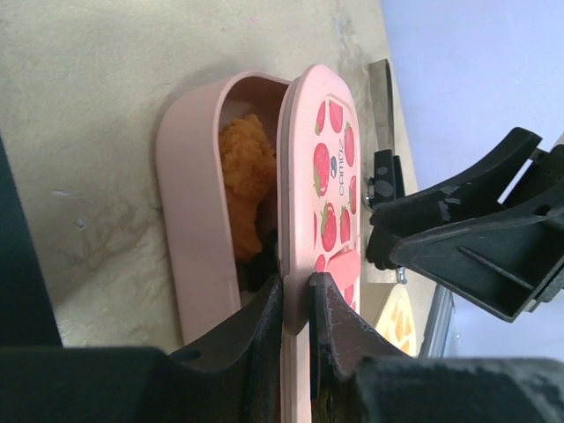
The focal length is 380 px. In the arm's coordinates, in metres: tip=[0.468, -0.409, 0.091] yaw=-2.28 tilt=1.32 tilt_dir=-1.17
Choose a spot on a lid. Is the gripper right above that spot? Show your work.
Lid: at (318, 127)
Where the gripper would land: (239, 278)
Gap right in the image ≈ -0.002 m
Gap up in the image ≈ 0.060 m
Image right, in the arm's axes = (cos(yaw), sin(yaw)) = (cos(-2.28), sin(-2.28)) = (-0.651, -0.759)
Image up, in the arm's axes = (-sin(yaw), cos(yaw)) = (0.759, -0.651)
Move = gap right * image right + gap up * image up = -0.002 * (-0.651, -0.759) + 0.060 * (0.759, -0.651) = (0.047, -0.038) m
Target = tip + move = (0.468, -0.409) + (0.047, -0.038) = (0.515, -0.447) m
Distance to move = sqrt(0.047^2 + (-0.038)^2) = 0.060 m
Lined up (within 0.02 m)? 0.060 >= 0.02, so no
